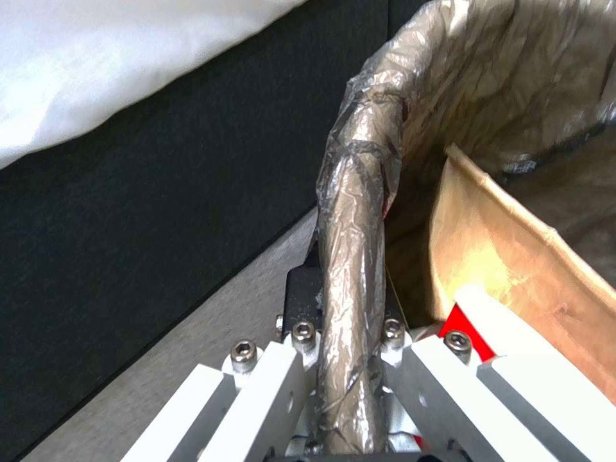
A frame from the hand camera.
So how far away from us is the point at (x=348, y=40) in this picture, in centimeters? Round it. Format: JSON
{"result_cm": 26}

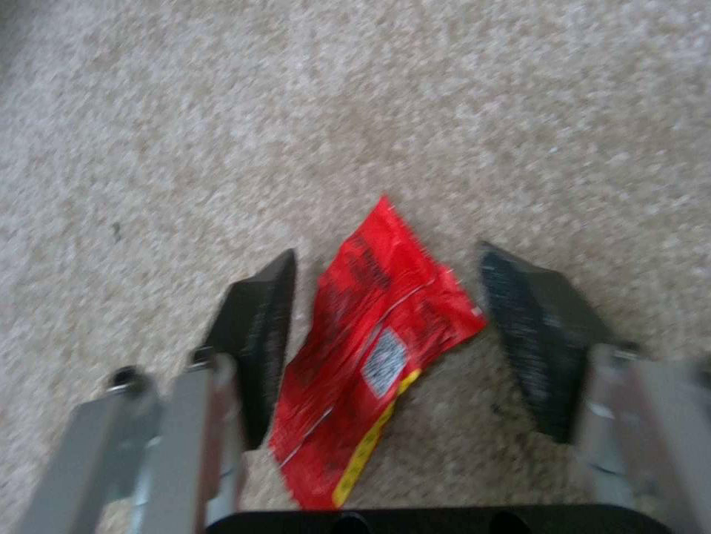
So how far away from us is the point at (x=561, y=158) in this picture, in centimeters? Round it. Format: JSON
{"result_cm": 13}

